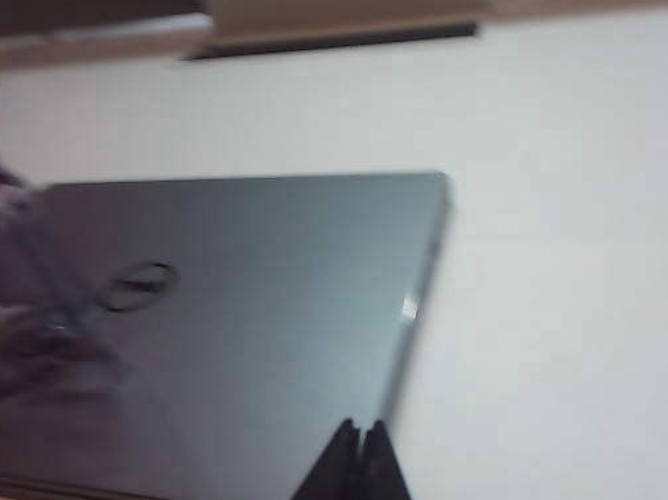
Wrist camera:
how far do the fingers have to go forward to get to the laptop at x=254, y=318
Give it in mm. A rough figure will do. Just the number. 165
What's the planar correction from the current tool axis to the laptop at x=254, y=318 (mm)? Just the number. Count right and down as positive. -78, 122
